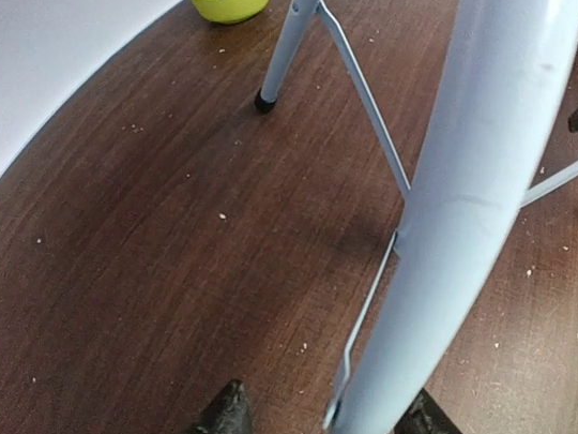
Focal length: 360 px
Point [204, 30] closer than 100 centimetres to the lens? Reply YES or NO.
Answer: YES.
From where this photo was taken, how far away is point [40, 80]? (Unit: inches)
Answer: About 14.0 inches from the camera.
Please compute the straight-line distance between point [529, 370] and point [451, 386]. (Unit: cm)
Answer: That's roughly 5.7 centimetres.
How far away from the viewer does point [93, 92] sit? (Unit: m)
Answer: Around 0.377 metres.
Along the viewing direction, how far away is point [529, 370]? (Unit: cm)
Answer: It's roughly 18.2 centimetres from the lens.
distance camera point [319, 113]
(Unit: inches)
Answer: Somewhere near 12.3 inches.
